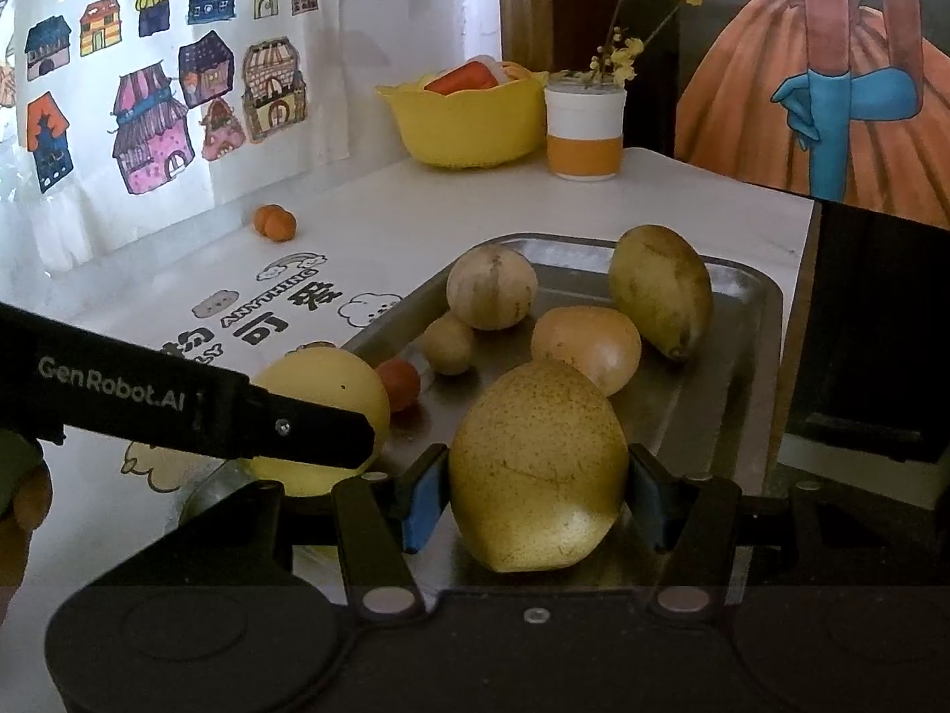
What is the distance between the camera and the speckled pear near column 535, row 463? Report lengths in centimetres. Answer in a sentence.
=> It's 11.6 centimeters away.
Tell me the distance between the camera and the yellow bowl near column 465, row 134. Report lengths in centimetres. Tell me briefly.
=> Close to 49.0 centimeters.
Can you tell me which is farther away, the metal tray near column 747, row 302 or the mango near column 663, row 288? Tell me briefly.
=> Looks like the metal tray.
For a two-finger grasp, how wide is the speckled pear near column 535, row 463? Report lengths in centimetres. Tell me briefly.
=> Something like 4.6 centimeters.
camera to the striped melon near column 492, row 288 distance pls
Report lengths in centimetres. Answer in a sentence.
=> I'd estimate 25.8 centimeters.
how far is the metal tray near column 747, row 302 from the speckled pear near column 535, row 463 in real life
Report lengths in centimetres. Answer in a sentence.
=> I get 21.1 centimeters.
